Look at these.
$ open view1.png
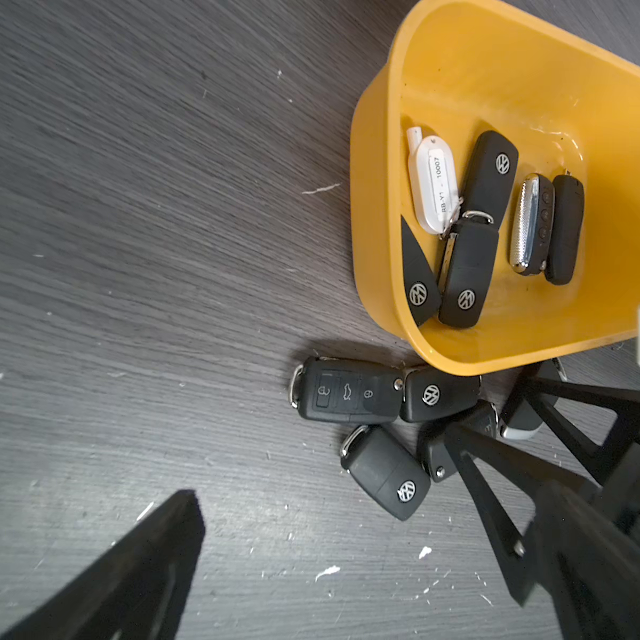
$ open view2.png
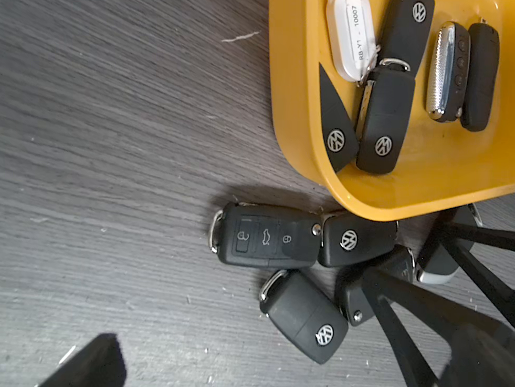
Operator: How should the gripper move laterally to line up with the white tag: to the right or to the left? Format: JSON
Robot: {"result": "right"}
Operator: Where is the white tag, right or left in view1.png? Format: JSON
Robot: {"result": "right"}
